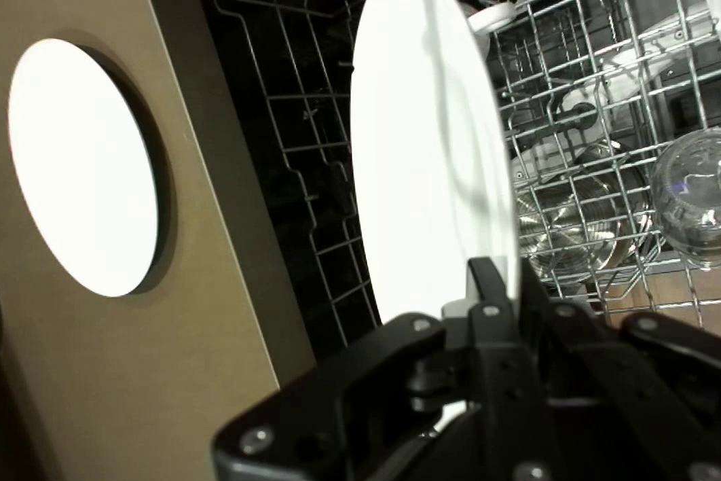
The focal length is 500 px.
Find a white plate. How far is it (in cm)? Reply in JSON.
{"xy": [79, 153], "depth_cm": 38.8}
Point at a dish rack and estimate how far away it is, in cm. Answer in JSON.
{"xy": [282, 39], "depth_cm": 55.0}
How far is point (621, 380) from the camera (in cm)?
9.4
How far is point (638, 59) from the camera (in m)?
0.47
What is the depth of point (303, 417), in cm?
9.1
